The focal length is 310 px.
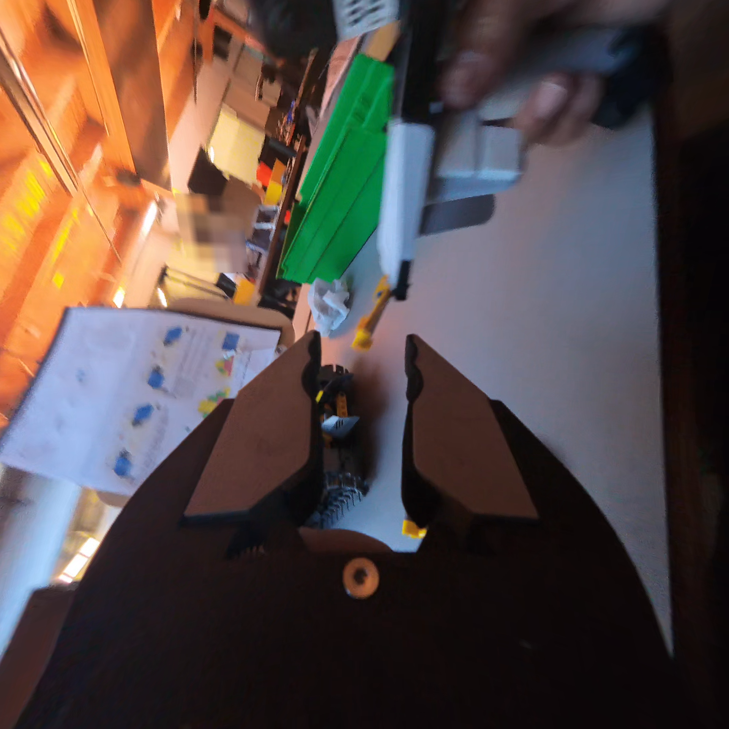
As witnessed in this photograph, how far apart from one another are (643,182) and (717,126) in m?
0.027

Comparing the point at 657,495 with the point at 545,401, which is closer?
the point at 657,495

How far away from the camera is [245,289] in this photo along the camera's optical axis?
2.063 metres

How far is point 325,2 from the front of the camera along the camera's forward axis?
0.155 meters

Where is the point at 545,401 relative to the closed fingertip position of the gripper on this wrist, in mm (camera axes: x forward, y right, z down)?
(13, 98, 35)

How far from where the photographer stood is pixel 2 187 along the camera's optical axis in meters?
3.355

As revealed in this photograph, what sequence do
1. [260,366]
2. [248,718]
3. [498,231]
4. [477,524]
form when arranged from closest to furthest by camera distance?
1. [248,718]
2. [477,524]
3. [498,231]
4. [260,366]

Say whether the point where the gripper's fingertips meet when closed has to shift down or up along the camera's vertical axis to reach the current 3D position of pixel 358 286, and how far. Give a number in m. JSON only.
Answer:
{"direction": "up", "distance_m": 0.103}

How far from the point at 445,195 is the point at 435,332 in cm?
14.3

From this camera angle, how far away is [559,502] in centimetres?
6.5

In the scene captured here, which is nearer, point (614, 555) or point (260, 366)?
point (614, 555)

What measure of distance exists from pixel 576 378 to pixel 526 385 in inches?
1.05

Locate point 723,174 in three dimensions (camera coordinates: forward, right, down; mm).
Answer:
(127, 149, -79)

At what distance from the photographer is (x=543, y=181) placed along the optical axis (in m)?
0.209

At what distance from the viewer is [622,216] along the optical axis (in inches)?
6.20

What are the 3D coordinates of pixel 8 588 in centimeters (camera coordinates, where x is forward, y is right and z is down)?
(414.5, -481.9, 303.9)

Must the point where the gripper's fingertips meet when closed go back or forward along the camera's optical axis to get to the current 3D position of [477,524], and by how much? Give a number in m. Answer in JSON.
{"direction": "back", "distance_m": 0.090}

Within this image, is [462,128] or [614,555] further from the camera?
[462,128]

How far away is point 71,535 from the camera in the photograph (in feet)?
15.069

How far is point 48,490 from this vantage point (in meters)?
4.347

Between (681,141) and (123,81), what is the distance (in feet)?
21.111

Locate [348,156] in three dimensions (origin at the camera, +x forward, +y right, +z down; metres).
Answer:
(0.373, -0.020, -0.254)

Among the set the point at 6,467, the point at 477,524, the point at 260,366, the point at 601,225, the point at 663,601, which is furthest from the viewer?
the point at 6,467

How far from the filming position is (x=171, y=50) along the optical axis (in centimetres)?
483.0

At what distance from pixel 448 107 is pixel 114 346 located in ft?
1.999

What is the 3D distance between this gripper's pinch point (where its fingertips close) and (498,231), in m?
0.158

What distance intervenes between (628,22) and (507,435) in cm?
18.3
